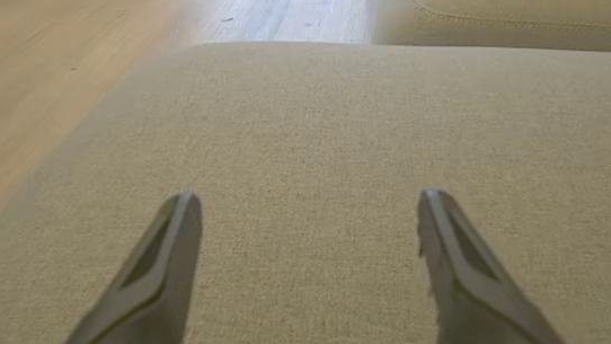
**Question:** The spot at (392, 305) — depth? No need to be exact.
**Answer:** About 24 centimetres

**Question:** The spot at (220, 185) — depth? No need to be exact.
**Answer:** About 31 centimetres

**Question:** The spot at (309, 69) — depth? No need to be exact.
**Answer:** About 44 centimetres

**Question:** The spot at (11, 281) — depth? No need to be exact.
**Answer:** About 27 centimetres

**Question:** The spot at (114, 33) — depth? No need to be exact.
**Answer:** About 144 centimetres

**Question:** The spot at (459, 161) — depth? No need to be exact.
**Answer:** About 31 centimetres

